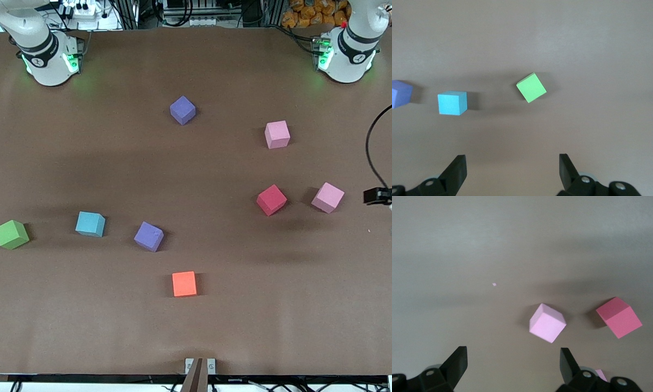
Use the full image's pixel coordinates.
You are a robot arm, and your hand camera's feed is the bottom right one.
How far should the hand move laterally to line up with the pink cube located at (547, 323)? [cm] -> Right 6.3 centimetres.
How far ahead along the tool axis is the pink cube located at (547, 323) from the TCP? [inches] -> 7.7 inches.
